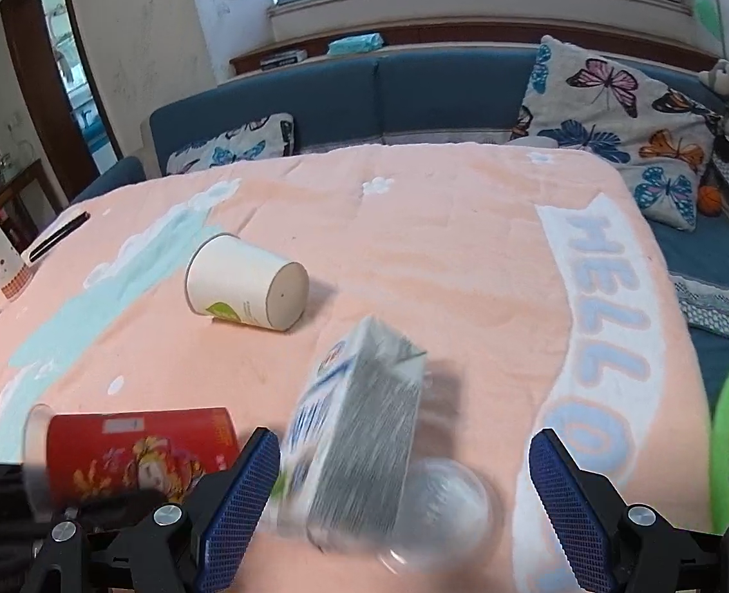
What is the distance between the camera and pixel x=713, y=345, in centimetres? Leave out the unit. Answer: 50.2
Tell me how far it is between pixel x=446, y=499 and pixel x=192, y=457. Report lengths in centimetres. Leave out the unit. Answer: 12.2
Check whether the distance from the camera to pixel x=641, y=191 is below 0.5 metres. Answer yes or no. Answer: no
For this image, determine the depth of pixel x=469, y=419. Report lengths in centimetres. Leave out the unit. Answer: 21.8
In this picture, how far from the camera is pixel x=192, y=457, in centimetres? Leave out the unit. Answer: 16.7
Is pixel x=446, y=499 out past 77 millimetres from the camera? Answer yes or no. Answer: yes
